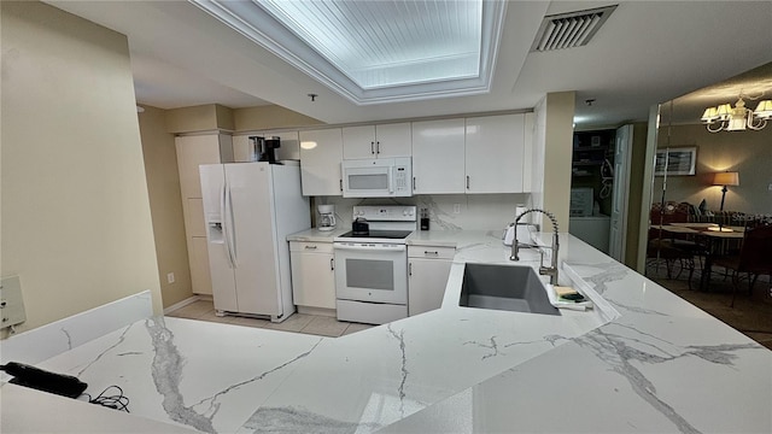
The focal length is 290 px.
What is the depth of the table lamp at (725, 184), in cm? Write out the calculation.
Edges: (722, 171), (722, 212)
Real span ≈ 39.9 cm
Span in the image = 212 − 171 = 41 px
Distance from the camera = focal length × real span ÷ span in the image = 290 × 39.9 ÷ 41 = 282.2 cm
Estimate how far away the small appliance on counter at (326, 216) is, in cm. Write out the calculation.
Edges: (327, 204), (327, 230)
Real span ≈ 31.5 cm
Span in the image = 230 − 204 = 26 px
Distance from the camera = focal length × real span ÷ span in the image = 290 × 31.5 ÷ 26 = 351.3 cm
